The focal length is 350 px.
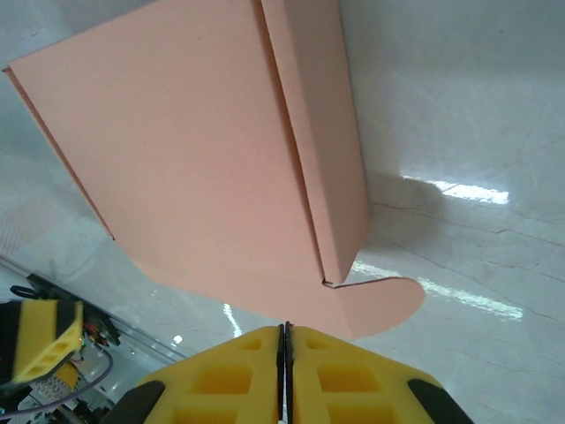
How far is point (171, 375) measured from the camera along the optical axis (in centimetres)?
6.4

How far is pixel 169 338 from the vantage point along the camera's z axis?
0.399 metres

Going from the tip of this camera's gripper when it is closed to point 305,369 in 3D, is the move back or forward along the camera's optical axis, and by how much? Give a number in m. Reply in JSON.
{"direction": "back", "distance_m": 0.027}

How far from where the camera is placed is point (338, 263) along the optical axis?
0.405 feet

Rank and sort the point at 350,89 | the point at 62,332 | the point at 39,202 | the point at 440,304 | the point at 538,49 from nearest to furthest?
the point at 538,49 → the point at 350,89 → the point at 440,304 → the point at 62,332 → the point at 39,202

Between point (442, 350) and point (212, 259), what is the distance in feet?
0.426

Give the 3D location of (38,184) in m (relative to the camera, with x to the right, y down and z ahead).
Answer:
(-0.230, -0.028, 0.329)

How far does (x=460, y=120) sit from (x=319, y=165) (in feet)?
0.171

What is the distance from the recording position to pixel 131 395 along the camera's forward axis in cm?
5.9

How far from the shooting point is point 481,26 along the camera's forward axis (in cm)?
9.8

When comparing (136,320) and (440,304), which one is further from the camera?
(136,320)

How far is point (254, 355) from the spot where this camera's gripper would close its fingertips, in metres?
0.023

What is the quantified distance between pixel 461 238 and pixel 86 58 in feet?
0.526

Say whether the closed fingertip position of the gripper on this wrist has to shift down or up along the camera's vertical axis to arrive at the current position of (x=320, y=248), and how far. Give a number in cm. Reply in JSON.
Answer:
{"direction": "up", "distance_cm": 2.3}

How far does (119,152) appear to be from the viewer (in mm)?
150

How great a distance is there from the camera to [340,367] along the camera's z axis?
0.069 metres

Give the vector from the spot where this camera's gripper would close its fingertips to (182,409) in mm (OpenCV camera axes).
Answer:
(-17, -3, -37)

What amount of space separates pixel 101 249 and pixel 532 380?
0.349m

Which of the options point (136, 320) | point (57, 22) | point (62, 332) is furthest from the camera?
point (136, 320)

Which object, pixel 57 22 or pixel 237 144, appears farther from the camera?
pixel 57 22

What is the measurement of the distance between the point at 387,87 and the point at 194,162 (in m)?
0.074

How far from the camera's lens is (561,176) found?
10.9cm

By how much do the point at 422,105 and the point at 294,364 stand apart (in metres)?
0.095

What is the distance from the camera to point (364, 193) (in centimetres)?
14.7

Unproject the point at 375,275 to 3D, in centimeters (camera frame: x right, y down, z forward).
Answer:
(4.9, 3.1, 17.5)

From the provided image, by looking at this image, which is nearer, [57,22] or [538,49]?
[538,49]

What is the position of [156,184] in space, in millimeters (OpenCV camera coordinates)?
(-53, -13, 149)
